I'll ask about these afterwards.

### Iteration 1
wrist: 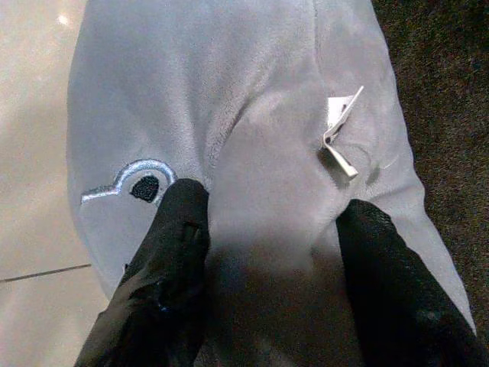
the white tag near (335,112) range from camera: 9.5 centimeters.
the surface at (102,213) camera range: 10.7 centimeters.

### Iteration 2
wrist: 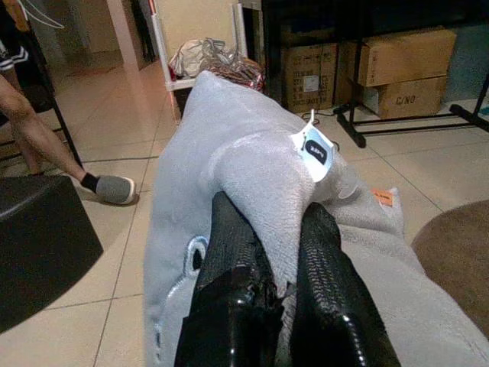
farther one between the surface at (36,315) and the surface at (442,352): The surface at (36,315).
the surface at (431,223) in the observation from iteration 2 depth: 51.1 centimeters.
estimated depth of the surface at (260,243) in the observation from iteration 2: 6.3 centimeters.
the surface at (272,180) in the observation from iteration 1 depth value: 7.5 centimeters.
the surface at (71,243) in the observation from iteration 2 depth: 94.7 centimeters.
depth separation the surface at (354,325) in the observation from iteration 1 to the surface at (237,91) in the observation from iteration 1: 2.3 centimeters.
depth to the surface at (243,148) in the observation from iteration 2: 8.7 centimeters.
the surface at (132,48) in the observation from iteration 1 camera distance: 10.6 centimeters.
